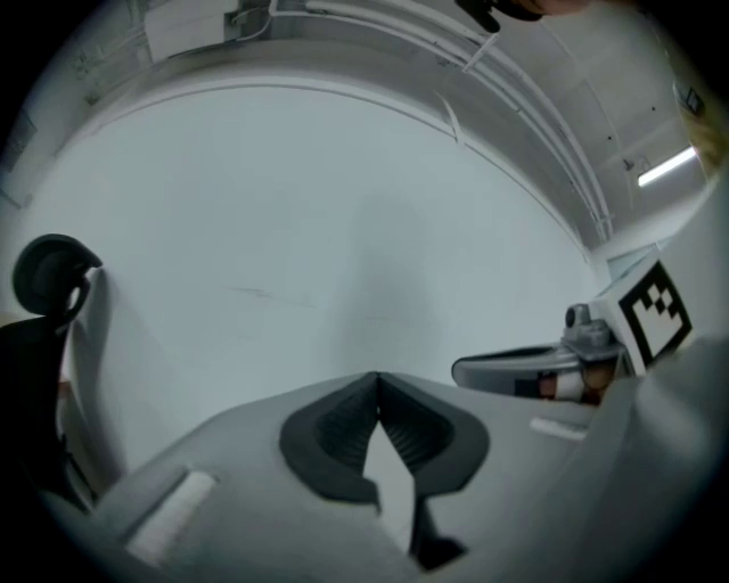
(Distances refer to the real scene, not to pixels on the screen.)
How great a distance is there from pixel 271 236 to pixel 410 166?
1.756ft

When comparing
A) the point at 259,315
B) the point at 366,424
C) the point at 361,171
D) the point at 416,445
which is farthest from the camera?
the point at 361,171

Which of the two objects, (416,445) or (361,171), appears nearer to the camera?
(416,445)

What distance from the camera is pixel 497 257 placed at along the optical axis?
0.58m

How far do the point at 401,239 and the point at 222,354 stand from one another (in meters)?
0.50

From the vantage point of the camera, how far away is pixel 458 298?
487mm

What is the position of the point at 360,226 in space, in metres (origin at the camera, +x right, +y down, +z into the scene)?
(-0.020, -0.166, 0.428)

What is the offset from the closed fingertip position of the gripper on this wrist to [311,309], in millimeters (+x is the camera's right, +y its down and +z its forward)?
(-126, -14, 237)

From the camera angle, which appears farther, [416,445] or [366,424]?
[366,424]

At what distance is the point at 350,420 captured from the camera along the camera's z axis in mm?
77

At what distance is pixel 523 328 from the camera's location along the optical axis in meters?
0.57

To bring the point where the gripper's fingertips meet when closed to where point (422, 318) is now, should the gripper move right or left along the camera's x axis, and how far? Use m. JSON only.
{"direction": "right", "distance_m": 0.133}

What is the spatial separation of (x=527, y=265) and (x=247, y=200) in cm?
111.6

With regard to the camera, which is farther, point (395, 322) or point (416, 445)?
point (395, 322)

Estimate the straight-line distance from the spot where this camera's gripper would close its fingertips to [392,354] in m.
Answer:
0.30

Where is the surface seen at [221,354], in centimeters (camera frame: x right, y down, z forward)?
(-28.5, 12.6, 26.4)

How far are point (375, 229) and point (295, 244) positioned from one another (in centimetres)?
20.6

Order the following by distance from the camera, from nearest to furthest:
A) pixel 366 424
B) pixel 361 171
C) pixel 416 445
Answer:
1. pixel 416 445
2. pixel 366 424
3. pixel 361 171

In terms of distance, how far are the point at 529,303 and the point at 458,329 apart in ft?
1.58

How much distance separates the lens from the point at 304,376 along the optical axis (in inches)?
12.34

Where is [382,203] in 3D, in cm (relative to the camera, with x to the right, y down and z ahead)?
(4.0, -25.2, 46.6)

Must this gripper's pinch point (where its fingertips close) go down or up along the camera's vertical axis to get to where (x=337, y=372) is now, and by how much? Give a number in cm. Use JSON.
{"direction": "down", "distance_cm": 12.1}

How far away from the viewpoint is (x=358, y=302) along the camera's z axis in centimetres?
38.6

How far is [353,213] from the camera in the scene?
429mm

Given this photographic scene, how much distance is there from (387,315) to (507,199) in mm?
963

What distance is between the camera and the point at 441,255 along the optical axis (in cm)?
49.3

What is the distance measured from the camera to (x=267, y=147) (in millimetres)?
378
